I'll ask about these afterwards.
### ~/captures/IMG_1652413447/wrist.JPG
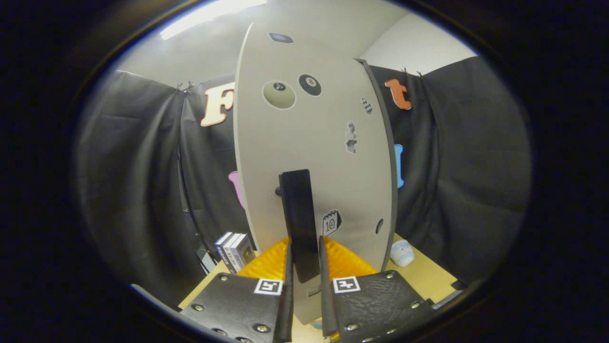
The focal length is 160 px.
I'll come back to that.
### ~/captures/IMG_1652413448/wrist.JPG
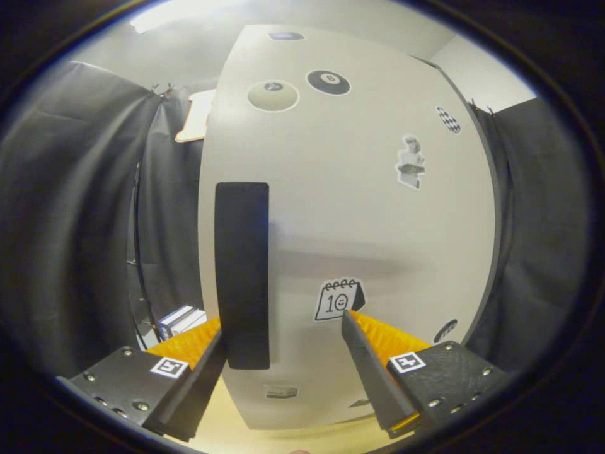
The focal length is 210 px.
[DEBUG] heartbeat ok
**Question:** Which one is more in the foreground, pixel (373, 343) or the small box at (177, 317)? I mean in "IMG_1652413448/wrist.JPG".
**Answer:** Pixel (373, 343), by the look of it.

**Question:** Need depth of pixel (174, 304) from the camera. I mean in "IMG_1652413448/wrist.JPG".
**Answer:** Its depth is about 663 mm.

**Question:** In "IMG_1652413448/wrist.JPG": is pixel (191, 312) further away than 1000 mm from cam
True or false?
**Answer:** False

